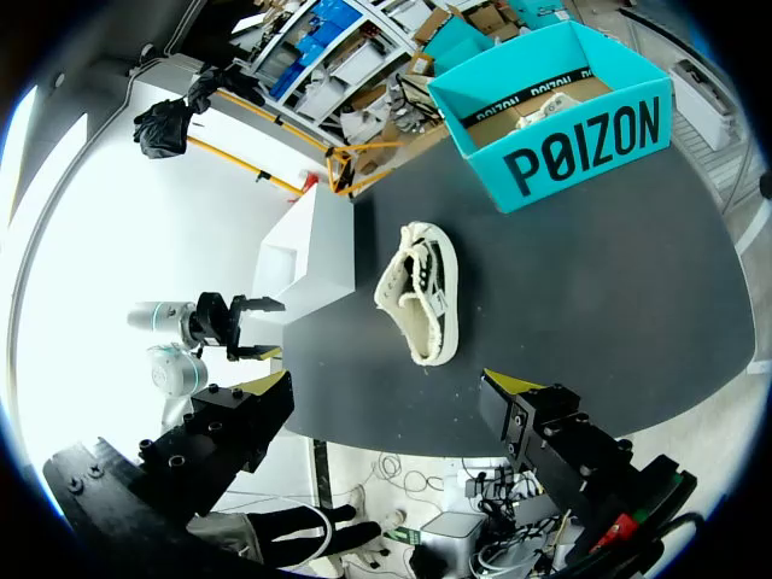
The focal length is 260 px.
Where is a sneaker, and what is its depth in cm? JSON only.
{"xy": [422, 290], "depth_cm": 37.9}
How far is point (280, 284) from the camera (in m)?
0.86
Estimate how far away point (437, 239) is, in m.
0.44
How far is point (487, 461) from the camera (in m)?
0.80
